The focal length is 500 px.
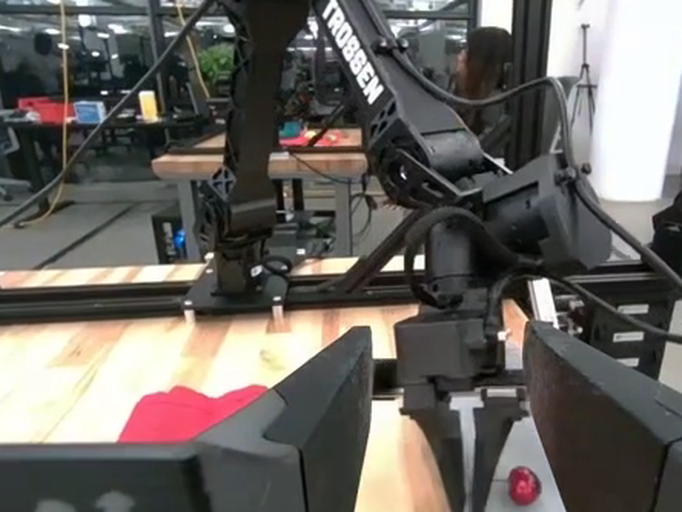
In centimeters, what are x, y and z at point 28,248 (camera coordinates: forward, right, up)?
(343.4, -199.3, 4.8)

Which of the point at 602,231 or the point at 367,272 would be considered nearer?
the point at 602,231

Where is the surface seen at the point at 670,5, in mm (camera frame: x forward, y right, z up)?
(3438, 2463, 1882)

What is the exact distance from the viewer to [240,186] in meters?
0.576

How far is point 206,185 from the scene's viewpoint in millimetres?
607

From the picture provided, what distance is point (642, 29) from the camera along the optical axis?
3.525 m

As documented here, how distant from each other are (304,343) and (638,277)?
46.2 cm

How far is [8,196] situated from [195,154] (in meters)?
3.211

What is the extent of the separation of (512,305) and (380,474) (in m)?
0.333

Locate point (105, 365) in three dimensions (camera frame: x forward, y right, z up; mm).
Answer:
(551, -245, -115)

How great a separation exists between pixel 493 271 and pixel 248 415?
0.919ft

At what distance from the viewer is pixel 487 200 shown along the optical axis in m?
0.319

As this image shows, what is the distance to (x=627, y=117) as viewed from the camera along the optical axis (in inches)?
148.11

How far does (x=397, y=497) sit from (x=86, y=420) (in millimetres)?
287

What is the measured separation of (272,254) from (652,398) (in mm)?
714

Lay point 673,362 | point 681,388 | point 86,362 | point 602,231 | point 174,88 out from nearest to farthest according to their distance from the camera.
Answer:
point 602,231, point 86,362, point 681,388, point 673,362, point 174,88

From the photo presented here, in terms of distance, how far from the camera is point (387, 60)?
381 mm

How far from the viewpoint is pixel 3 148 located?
161.44 inches

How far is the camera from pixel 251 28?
46.9cm

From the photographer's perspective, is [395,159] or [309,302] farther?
[309,302]

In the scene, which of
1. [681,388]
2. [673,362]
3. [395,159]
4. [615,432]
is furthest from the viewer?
[673,362]

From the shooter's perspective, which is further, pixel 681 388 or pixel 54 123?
pixel 54 123

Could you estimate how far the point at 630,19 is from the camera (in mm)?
3527
